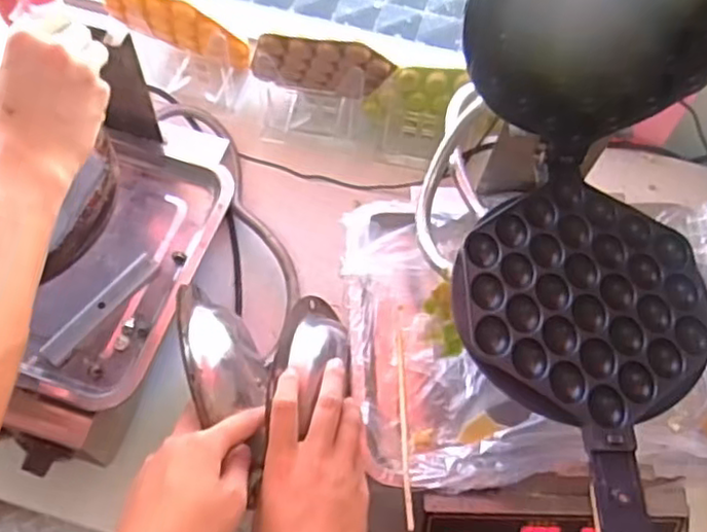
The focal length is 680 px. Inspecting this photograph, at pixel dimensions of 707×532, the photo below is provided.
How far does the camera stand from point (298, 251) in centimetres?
75.6

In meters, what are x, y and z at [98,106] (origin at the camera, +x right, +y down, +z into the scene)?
(-0.187, -0.117, 0.497)

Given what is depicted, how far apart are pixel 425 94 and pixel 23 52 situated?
0.415 meters

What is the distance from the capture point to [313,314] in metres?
0.593

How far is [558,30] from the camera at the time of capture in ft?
1.549

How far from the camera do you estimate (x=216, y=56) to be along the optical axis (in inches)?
30.76

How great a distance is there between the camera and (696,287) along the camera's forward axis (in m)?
0.512

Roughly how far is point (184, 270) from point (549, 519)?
1.242ft

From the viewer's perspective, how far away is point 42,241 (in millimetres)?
444

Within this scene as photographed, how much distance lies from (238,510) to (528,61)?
36.6 centimetres

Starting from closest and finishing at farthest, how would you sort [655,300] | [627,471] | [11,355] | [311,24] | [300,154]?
[11,355], [627,471], [655,300], [311,24], [300,154]

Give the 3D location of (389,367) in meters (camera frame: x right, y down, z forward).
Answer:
(0.032, 0.089, 0.591)

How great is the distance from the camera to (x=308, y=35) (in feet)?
2.285

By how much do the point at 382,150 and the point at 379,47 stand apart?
14.9 cm

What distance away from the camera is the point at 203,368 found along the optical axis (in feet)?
1.642

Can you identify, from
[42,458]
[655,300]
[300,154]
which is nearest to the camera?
[655,300]

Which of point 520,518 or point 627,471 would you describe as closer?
point 627,471

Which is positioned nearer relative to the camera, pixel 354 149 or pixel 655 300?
pixel 655 300

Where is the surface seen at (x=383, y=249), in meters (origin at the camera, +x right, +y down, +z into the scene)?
(0.028, -0.015, 0.625)

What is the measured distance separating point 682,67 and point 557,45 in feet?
0.313

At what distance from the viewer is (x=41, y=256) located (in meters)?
0.445

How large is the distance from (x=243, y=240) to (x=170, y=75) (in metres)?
0.259

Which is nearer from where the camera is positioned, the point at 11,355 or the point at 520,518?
the point at 11,355
